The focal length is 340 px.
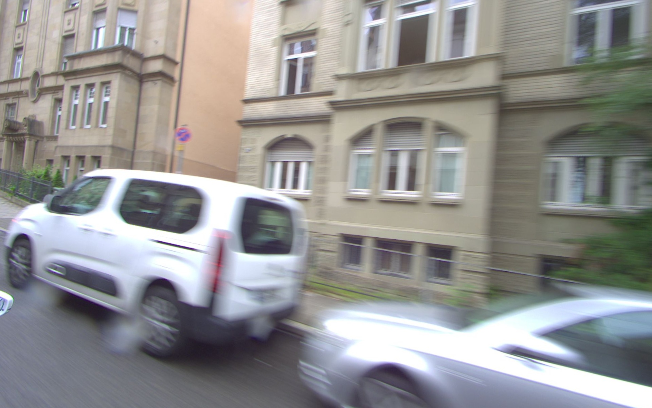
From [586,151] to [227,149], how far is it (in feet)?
52.7

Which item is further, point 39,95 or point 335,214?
point 39,95

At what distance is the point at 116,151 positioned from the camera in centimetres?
1425

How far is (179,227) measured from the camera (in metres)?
3.38

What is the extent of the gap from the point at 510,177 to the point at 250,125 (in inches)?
340

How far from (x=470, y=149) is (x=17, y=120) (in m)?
24.5

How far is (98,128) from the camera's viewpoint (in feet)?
48.4

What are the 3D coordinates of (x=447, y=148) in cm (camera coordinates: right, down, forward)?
(299, -156, 838)

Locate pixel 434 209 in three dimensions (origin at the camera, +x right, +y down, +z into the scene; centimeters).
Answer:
(261, -8, 820)

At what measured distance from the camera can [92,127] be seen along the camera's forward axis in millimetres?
14724

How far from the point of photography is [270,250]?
3.71m

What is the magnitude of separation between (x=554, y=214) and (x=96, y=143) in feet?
55.9

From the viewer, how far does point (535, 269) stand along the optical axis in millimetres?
8047

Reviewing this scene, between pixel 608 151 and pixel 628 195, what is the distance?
3.47ft

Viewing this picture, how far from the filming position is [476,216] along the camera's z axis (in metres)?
7.72

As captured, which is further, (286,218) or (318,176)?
(318,176)

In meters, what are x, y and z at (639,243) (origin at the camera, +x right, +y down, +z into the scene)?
(5.95, 0.55, 6.39)

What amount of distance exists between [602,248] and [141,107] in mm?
17080

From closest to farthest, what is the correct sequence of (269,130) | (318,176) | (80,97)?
(318,176)
(269,130)
(80,97)

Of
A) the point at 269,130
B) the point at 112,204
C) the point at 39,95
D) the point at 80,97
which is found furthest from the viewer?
the point at 39,95

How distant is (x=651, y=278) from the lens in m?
6.39

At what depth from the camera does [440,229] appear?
8077 mm

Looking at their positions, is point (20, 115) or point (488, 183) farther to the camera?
point (20, 115)
